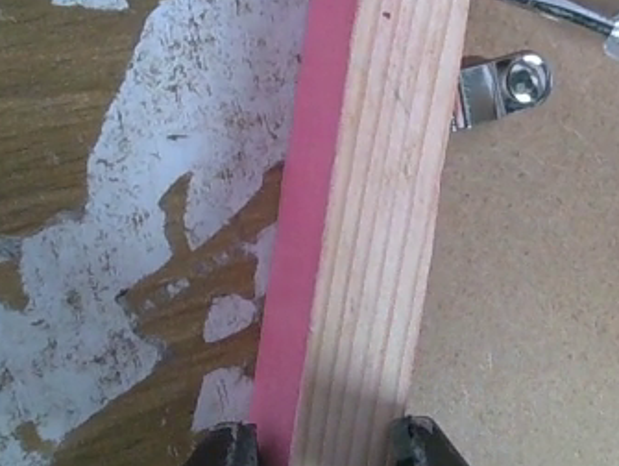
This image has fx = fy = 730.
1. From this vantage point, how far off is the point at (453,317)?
~4.0 in
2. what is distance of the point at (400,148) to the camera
~3.3 in
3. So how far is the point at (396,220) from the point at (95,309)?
~1.6 in
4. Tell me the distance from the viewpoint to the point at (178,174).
~3.8 in
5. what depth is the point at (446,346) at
~4.0 in
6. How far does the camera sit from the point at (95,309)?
~3.7 in
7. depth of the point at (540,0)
~3.9 in
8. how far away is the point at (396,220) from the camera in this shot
~3.4 in
